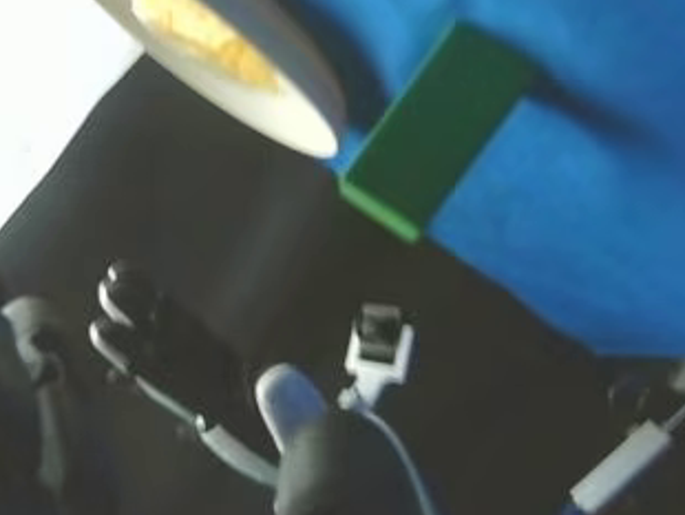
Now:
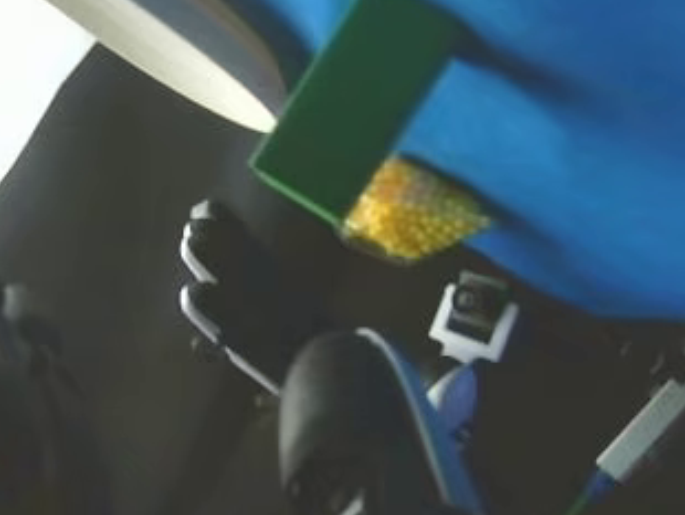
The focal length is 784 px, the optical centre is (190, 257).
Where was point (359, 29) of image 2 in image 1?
[450, 66]
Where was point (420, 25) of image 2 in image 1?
[504, 66]
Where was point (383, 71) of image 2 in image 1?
[469, 104]
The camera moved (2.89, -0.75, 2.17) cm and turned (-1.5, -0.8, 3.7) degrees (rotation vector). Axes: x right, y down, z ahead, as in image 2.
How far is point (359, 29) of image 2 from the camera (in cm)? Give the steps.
Same point in image 1: (450, 66)
Lens distortion: small
With the camera's turn undone = (450, 66) rotated by (1.5, 0.8, -3.7) degrees = (450, 26)
Shift in x = 450 - 359 = 91 px
Pixels from centre = 450 - 190 = 260 px
Depth = (focal length * move right - pixels from centre * move ahead) / shift = (784 * 2.89 - 260 * 2.17) / 91 = (2265.76 - 564.2) / 91 = 1701.56 / 91 = 18.7 cm
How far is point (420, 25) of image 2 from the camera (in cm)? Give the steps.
Same point in image 1: (504, 66)
Lens distortion: too large to triangulate
Depth ≈ 17.8 cm
